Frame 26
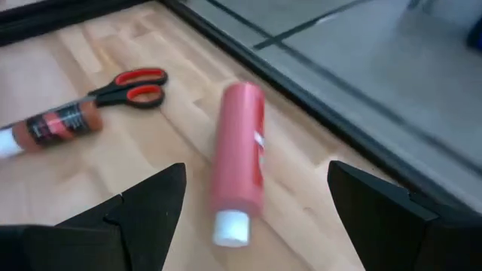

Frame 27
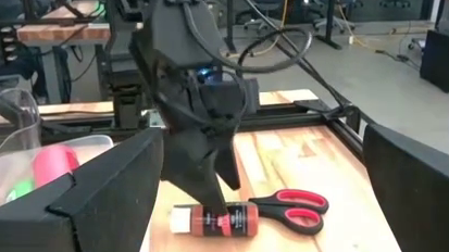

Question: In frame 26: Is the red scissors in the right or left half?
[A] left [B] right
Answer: A

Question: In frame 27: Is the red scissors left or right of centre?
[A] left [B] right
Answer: B

